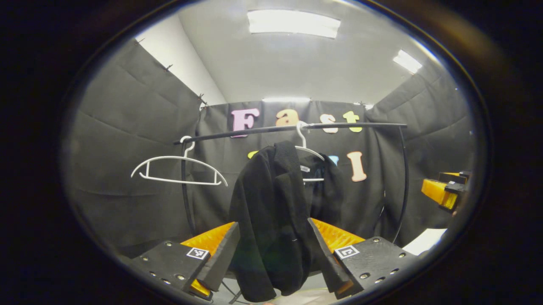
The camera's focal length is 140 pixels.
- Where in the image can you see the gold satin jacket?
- I can't see the gold satin jacket here.
- How far does the black jacket lie from the point of view of this shot in centimetres? Reply in plain English.
- The camera is 26.6 centimetres from the black jacket.
- What's farther from the viewpoint: pixel <230, 87> or pixel <293, 210>? Reply in plain English.
- The more distant is pixel <230, 87>.
- For pixel <270, 216> and pixel <199, 146>, whose distance to the camera is larger? Reply in plain English.
- Farther: pixel <199, 146>
